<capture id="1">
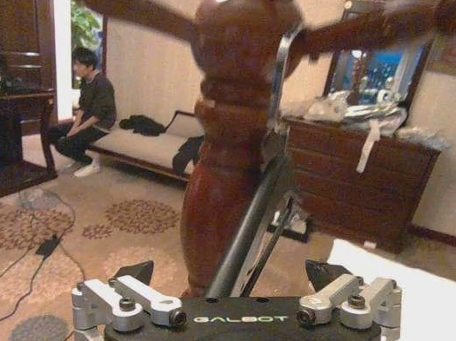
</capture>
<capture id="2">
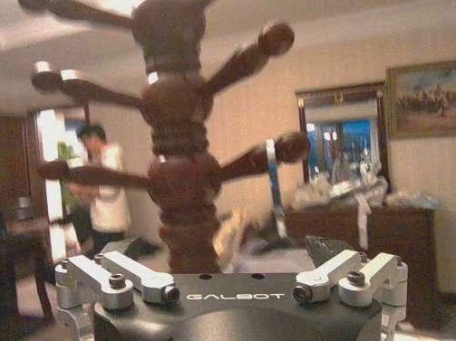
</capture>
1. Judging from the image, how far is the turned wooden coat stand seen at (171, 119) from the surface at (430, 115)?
3.25 metres
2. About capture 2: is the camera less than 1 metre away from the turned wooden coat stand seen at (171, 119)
Yes
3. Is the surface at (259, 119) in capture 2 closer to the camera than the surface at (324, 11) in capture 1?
No
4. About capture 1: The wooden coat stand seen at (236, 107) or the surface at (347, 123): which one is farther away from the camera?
The surface at (347, 123)
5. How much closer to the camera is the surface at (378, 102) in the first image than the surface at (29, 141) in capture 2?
1.29 metres
